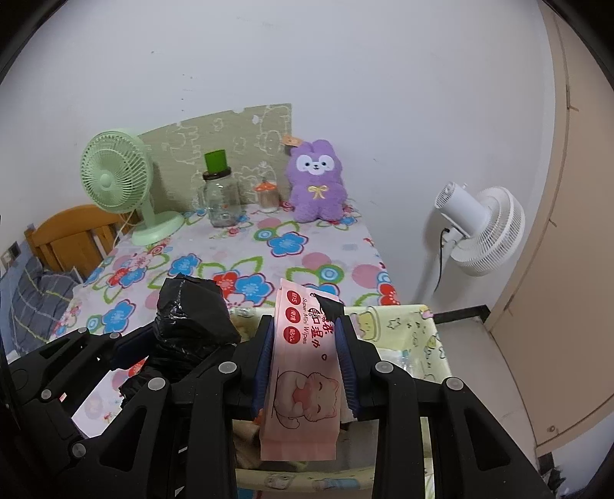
How wide must the gripper open to fit around the purple plush at x=318, y=194? Measure in inches. Roughly is fine. Number only. -> 5
Nearer to camera: the yellow printed bin at x=401, y=328, or the pink wipes pack at x=299, y=428? -> pink wipes pack
Work out how far the green fan at x=116, y=167 is from the camera's viewpoint. Measure in inches. Roughly is fine. Number only. -> 14
